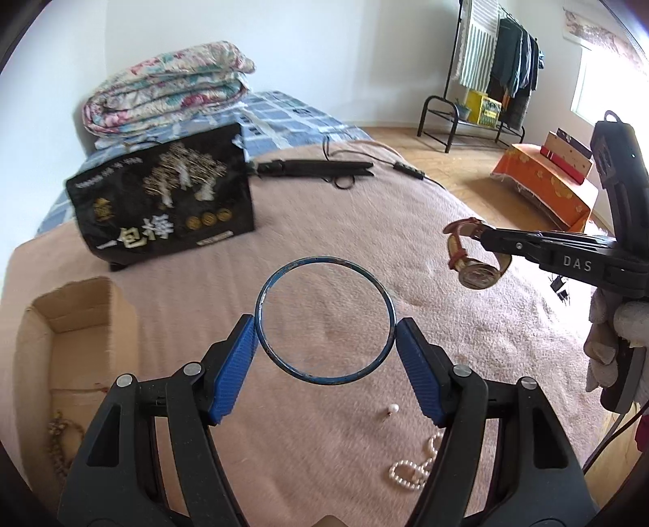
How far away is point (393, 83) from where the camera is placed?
1.561 m

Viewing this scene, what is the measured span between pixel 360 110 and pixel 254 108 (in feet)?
3.452

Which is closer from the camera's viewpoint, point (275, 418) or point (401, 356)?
point (401, 356)

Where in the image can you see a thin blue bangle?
[324, 259]

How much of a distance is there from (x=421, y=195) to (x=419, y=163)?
1.090m

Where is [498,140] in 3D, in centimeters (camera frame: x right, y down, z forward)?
(208.3, -139.2, 225.0)

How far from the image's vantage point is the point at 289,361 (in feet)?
0.674

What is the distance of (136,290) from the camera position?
23.6 centimetres

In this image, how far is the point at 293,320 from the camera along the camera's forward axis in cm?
23.5

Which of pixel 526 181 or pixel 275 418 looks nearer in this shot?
pixel 275 418

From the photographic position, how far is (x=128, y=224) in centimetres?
22.9

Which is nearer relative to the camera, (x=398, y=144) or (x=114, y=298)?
(x=114, y=298)

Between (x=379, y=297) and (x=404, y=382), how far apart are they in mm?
96

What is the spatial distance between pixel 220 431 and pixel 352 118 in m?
1.948

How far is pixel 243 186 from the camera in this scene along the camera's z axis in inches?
10.69

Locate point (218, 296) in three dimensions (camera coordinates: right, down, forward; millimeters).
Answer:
(-113, 43, 246)

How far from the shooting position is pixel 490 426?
159mm

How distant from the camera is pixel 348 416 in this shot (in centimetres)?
17.4
